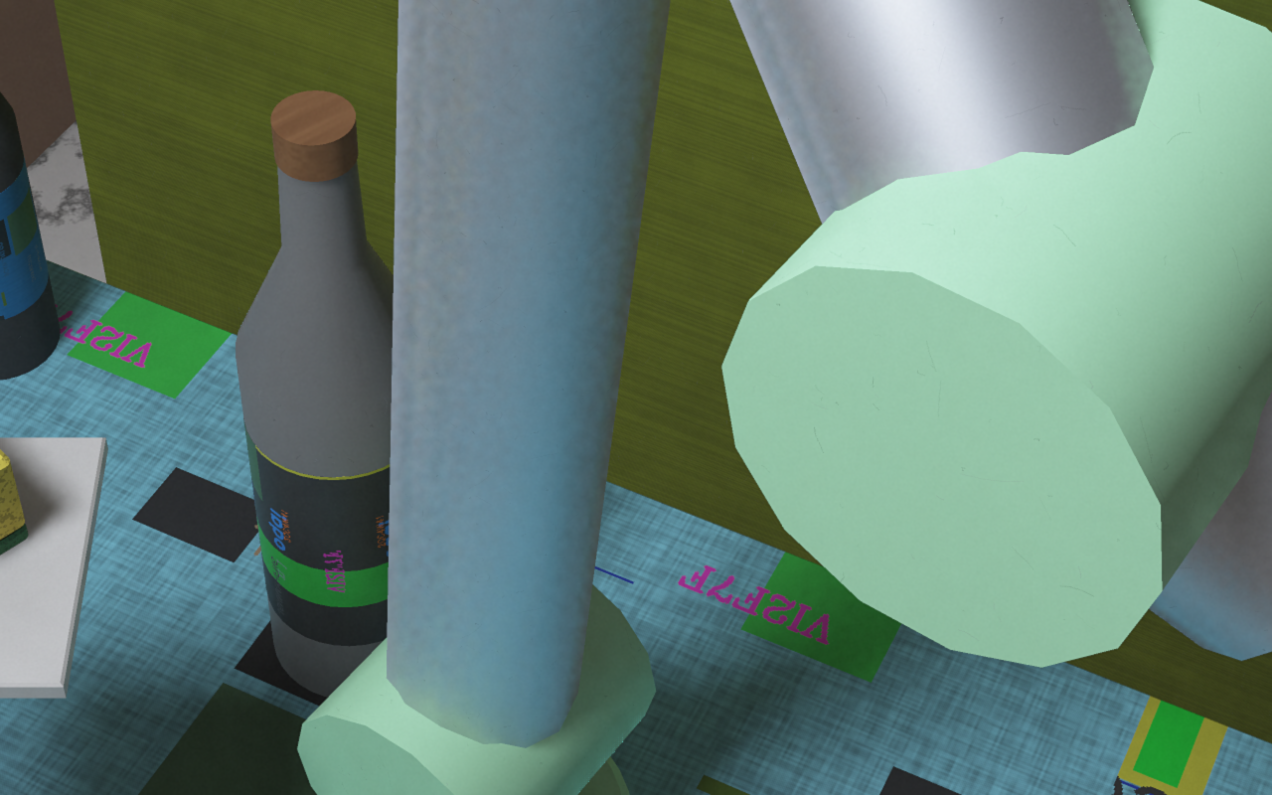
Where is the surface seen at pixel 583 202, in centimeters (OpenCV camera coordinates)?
(-1.4, -5.3, 62.3)

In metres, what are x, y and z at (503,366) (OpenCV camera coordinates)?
(-0.039, -0.009, 0.669)

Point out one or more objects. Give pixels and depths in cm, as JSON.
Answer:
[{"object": "bottle", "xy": [321, 402], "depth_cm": 86.9}]

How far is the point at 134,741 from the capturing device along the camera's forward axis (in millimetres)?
989

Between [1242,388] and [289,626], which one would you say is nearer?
[1242,388]

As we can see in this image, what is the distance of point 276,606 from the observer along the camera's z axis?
38.73 inches

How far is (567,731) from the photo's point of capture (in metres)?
0.85

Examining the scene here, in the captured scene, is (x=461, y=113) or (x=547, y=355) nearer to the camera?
(x=461, y=113)

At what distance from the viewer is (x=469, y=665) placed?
2.586 ft

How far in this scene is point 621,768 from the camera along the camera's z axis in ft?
3.24

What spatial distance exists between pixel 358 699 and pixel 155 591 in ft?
0.79

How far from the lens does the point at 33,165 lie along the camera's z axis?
2.39 meters

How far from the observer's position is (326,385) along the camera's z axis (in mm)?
866

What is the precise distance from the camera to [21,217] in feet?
3.53

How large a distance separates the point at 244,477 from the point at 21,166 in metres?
0.18

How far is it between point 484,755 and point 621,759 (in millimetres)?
178

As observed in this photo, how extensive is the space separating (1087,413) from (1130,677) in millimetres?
1097

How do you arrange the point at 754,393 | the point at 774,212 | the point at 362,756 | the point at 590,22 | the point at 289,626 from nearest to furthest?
the point at 754,393 < the point at 590,22 < the point at 362,756 < the point at 289,626 < the point at 774,212
